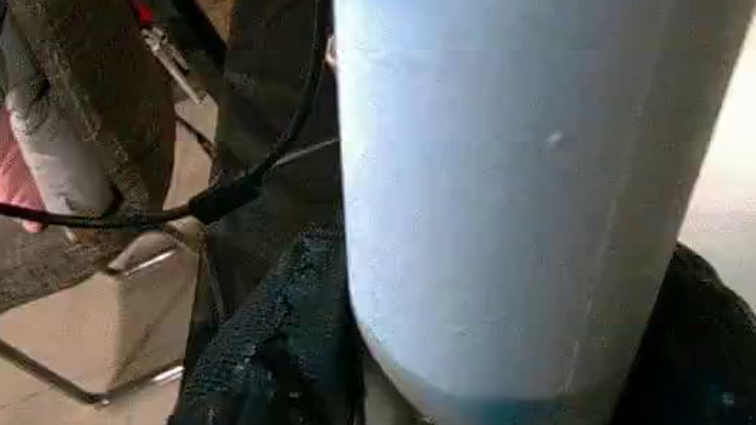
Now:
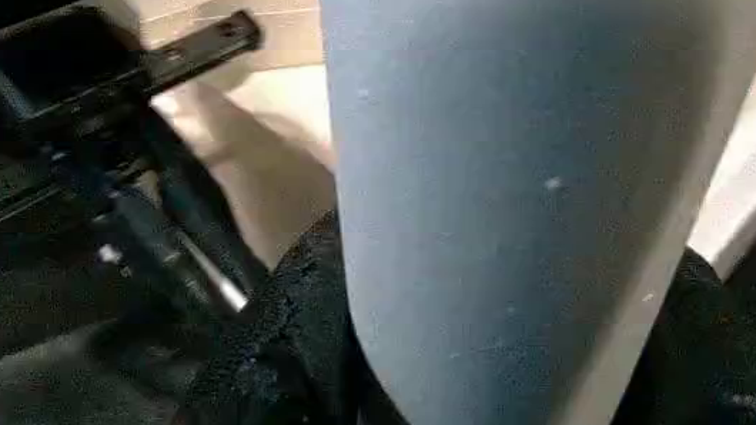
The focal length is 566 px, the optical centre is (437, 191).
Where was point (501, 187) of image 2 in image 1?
moved
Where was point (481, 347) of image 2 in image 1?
moved
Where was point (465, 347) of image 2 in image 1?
moved
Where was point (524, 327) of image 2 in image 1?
moved
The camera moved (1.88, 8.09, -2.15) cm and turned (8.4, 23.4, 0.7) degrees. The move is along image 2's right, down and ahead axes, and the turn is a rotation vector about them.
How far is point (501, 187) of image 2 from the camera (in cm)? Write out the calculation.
Match in image 1: it moved, so can't triangulate
Estimated depth ≈ 5.3 cm
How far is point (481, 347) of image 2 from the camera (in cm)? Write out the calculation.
Match in image 1: it moved, so can't triangulate
Estimated depth ≈ 6.2 cm
